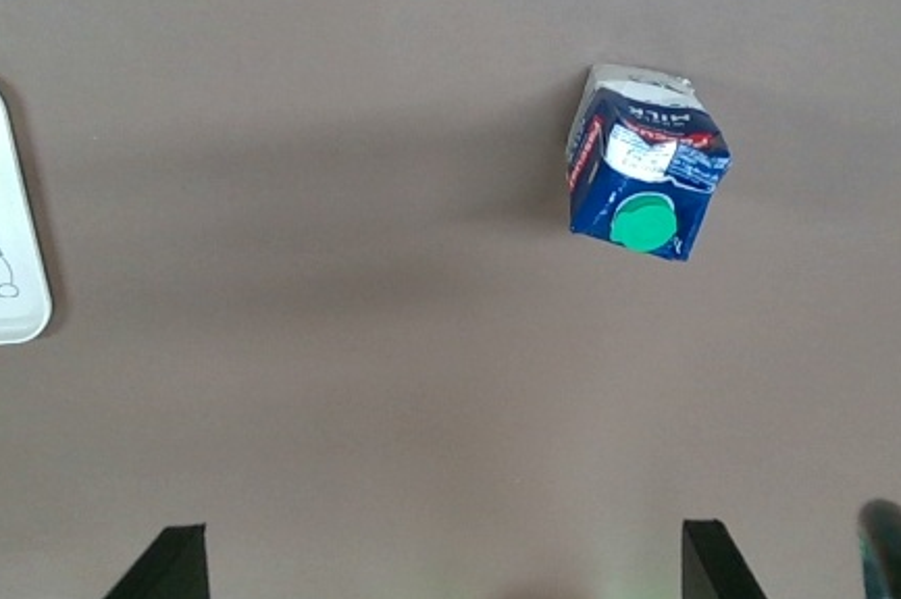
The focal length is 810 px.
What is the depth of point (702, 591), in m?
0.138
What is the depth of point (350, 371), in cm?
66.8
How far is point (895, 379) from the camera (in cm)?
65.6
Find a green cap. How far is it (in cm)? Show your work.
Location: (644, 227)
Opposite edges: (612, 222), (677, 222)
Size in pixels = 677 - 612 = 65 px
Physical size: about 3.4 cm
Depth = focal length * physical size / size in pixels = 810 * 3.4 / 65 = 42.4 cm
